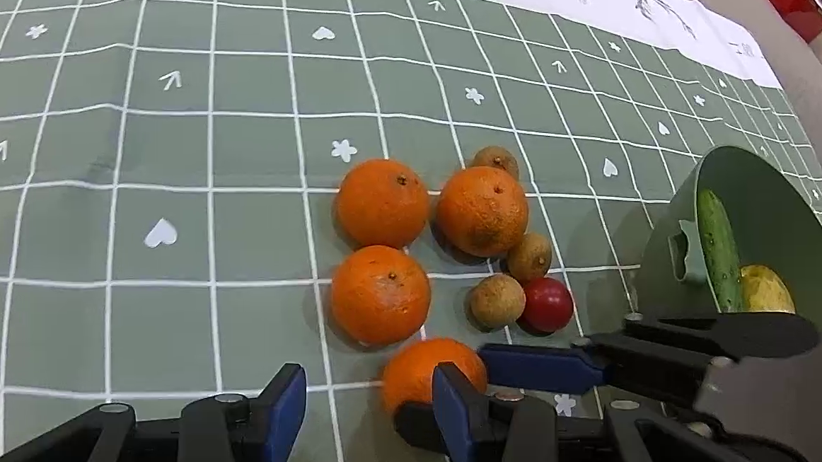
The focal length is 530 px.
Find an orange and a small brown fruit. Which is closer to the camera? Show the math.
Orange: pixel (379, 289), depth ≈ 21.4 cm
Small brown fruit: pixel (497, 302), depth ≈ 24.3 cm
Comparison: 21.4 < 24.3
Closer to the camera: orange
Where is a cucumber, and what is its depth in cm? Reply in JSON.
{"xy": [721, 257], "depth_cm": 25.8}
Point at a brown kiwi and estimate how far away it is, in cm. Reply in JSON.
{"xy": [493, 155], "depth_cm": 28.3}
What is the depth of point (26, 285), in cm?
20.1
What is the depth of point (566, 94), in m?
0.370
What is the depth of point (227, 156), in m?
0.262
